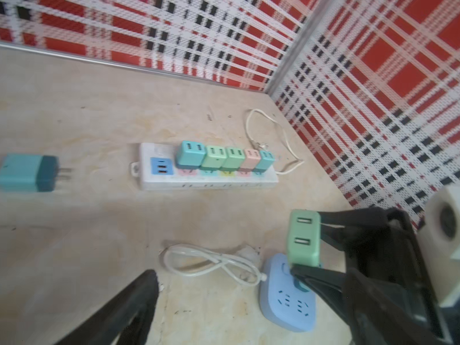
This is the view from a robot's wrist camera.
From the camera's view, which way would the square white power strip have to be slid to move it toward the gripper, right or left?
Right
Splitting the image with a vertical line between the teal adapter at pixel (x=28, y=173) and the square white power strip, is the square white power strip in the left or right part?
Right
Shifting my gaze from the teal adapter to the light blue socket block at pixel (x=287, y=304) in this shot, do my eyes move left or right?
Right
If the gripper's shell got scuffed by the light blue socket block at pixel (x=287, y=304), which side, right or left in the camera's view, would the scuff least likely be on?
Left
